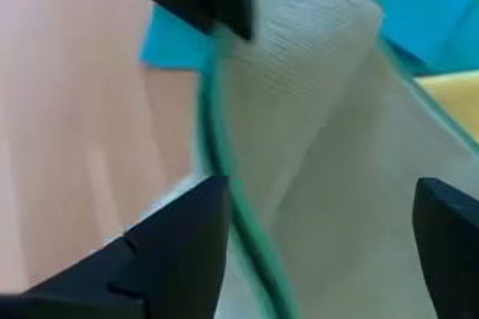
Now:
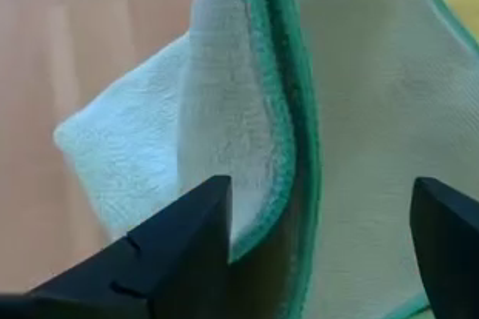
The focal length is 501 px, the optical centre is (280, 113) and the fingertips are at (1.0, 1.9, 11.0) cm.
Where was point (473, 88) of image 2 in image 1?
[467, 176]
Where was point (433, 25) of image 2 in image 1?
[423, 118]
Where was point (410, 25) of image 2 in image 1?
[401, 121]
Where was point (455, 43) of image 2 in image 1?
[446, 135]
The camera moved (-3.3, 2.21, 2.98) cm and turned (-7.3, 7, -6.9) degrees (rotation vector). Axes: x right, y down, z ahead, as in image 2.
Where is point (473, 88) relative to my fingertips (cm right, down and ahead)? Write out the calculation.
Same point in image 1: (467, 176)
Lens distortion: small
Without the rotation = (467, 176) rotated by (7.3, -7, 6.9) degrees = (394, 128)
Shift in x = 394 - 473 = -79 px
Pixels from centre = 394 - 280 = 114 px
Depth = (focal length · move right - pixels from centre · move ahead) / shift = (501 · (-3.3) - 114 · 2.98) / (-79) = (-1653.3 - 339.72) / (-79) = -1993.02 / (-79) = 25.2 cm
Right of the camera = (x - centre x) · depth / focal length = (473 - 280) · 25.2 / 501 = 9.7 cm
Down from the camera = (y - centre y) · depth / focal length = (88 - 113) · 25.2 / 501 = -1.3 cm
Offset = (right, down, depth) - fingertips = (9.7, -1.3, 25.2) - (1.0, 1.9, 11.0) = (8.7, -3.2, 14.2) cm
Would the fingertips close on that exact spot? no
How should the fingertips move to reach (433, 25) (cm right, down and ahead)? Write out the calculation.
Same point in image 1: (423, 118)
Lens distortion: small
Without the rotation = (423, 118) rotated by (7.3, -7, 6.9) degrees = (362, 68)
Shift in x = 362 - 433 = -71 px
Pixels from centre = 362 - 280 = 82 px
Depth = (focal length · move right - pixels from centre · move ahead) / shift = (501 · (-3.3) - 82 · 2.98) / (-71) = (-1653.3 - 244.36) / (-71) = -1897.66 / (-71) = 26.7 cm
Right of the camera = (x - centre x) · depth / focal length = (433 - 280) · 26.7 / 501 = 8.2 cm
Down from the camera = (y - centre y) · depth / focal length = (25 - 113) · 26.7 / 501 = -4.7 cm
Offset = (right, down, depth) - fingertips = (8.2, -4.7, 26.7) - (1.0, 1.9, 11.0) = (7.2, -6.6, 15.7) cm
Would the fingertips close on that exact spot? no
